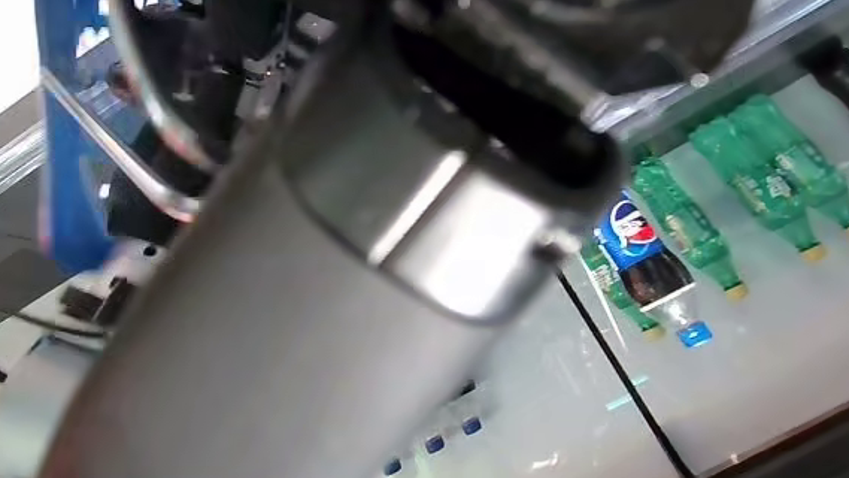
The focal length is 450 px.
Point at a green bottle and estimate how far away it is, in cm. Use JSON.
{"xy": [776, 138], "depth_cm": 60.2}
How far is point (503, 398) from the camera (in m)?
0.698
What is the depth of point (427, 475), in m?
0.701
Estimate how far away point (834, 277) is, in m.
0.587
